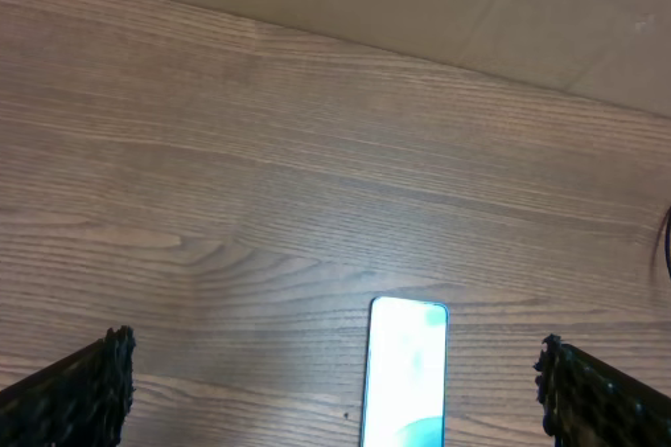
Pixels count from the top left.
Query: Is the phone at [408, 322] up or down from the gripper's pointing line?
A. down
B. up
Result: A.
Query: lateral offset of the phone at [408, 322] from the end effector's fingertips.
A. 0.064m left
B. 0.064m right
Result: B.
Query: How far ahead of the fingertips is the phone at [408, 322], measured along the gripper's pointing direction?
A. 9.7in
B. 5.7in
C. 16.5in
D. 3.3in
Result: A.
